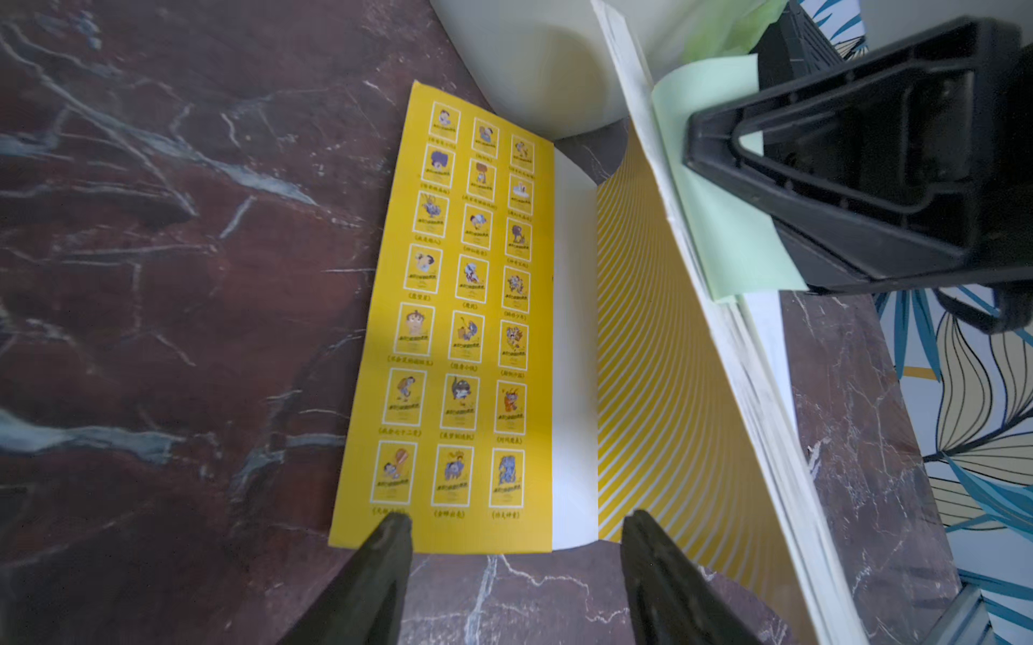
teleop here, will the yellow cover near (x=450, y=431) fit between the pads at 0.17 m open? True or false?
true
In this picture, how far from the camera is the pale green sticky note near (x=744, y=258) in m? Number only.
0.106
how long is the yellow cover near (x=450, y=431) actually, not in the image
Measure in m. Number only.
0.217
Work out how far the yellow cover near (x=450, y=431) is from the camera's viewpoint. Measure in m. Number only.
0.158
